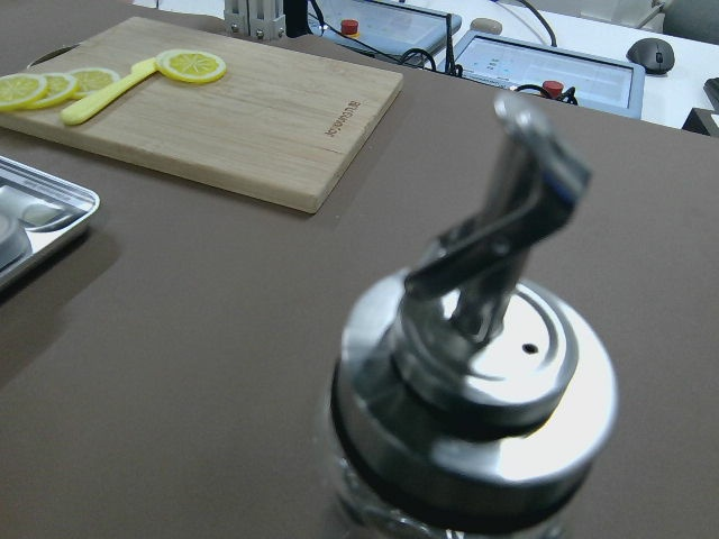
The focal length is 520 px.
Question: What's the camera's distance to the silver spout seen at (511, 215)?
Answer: In camera coordinates, the silver spout seen at (511, 215) has a depth of 3.1 inches.

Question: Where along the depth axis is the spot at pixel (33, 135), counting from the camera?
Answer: Seen from the camera, the spot at pixel (33, 135) lies at a depth of 16.9 inches.

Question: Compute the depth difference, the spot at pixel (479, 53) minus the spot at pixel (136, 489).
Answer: The camera's distance to the spot at pixel (479, 53) is greater than its distance to the spot at pixel (136, 489) by 24.0 inches.

